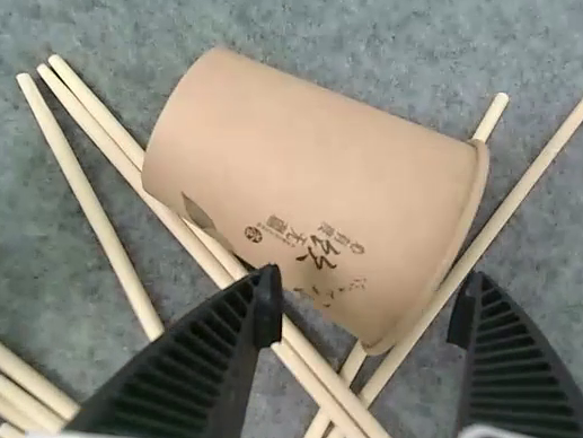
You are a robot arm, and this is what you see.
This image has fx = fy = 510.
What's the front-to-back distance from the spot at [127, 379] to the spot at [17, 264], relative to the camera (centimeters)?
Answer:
About 10.2 cm.
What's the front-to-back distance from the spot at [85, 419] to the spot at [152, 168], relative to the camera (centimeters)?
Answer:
About 8.0 cm.
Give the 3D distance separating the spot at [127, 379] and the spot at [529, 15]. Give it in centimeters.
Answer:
About 23.6 cm.
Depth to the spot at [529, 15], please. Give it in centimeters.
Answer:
About 23.6 cm.
